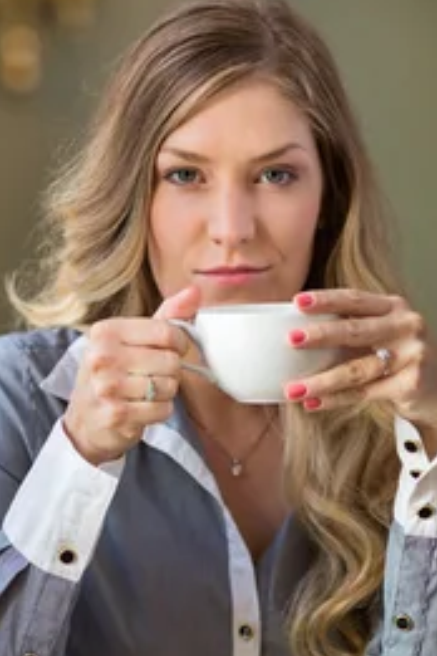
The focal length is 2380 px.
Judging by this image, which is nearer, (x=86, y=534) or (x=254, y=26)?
(x=86, y=534)

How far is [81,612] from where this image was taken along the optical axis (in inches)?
80.0

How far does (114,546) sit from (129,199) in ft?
1.05

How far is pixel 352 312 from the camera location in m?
1.78

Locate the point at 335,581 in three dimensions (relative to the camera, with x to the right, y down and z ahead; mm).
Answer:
(101, 219, 2045)

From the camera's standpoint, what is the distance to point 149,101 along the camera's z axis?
2.14m

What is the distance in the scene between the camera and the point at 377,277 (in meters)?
2.23

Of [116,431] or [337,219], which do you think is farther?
[337,219]

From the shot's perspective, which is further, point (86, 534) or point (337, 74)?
point (337, 74)

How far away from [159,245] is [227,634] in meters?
0.35

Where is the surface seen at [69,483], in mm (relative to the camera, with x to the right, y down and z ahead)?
(-114, 119, 1821)

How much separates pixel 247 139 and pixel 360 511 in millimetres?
344

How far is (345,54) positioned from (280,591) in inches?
204

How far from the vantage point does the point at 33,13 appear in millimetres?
6994

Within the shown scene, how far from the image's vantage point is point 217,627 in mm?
2040

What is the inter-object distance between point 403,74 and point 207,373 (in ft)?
17.9

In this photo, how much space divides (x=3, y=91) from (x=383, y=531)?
504 cm

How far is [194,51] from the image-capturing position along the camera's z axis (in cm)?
215

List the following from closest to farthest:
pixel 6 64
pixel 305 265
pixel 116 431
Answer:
pixel 116 431 < pixel 305 265 < pixel 6 64

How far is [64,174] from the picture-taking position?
7.61ft

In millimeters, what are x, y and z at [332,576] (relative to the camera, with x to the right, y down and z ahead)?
(99, 215, 2049)

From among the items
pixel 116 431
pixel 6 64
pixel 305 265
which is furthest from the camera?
pixel 6 64

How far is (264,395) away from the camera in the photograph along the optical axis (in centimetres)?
176
